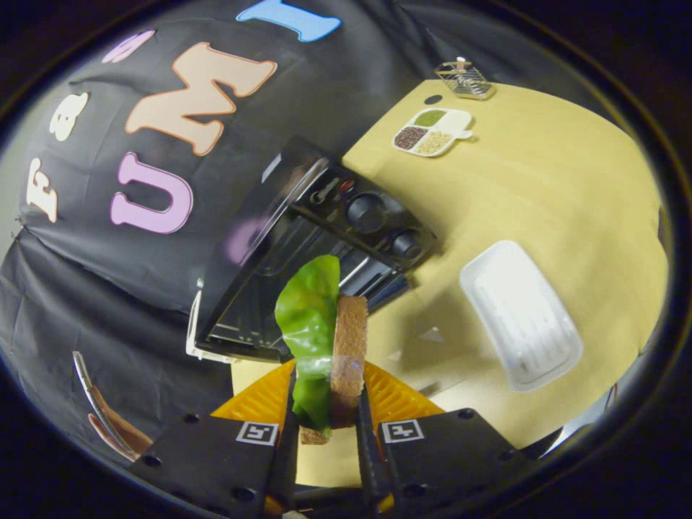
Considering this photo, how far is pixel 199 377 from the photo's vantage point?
691 mm

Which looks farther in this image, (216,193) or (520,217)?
(216,193)

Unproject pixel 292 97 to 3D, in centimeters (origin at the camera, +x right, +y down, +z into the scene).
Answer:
(-13.0, -49.6, 47.2)

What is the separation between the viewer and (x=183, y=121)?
399 millimetres

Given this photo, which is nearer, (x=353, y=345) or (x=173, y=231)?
(x=353, y=345)

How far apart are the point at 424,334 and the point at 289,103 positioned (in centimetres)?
66.5

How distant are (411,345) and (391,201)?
19.1cm

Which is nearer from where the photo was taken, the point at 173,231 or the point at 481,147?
the point at 481,147

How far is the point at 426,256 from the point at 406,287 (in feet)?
0.19

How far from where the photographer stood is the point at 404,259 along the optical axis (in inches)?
10.20

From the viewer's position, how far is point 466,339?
21.9 centimetres

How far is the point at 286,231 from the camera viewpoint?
0.20 meters

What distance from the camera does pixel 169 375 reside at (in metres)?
0.61

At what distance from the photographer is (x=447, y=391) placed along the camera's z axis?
0.20 m

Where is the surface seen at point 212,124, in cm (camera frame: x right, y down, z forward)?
(-33.9, -41.5, 44.6)

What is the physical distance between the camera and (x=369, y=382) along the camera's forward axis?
10.5 cm

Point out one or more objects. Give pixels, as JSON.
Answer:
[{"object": "oven", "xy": [309, 252]}, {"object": "sandwich", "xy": [331, 339]}]

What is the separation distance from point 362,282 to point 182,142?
2.051ft
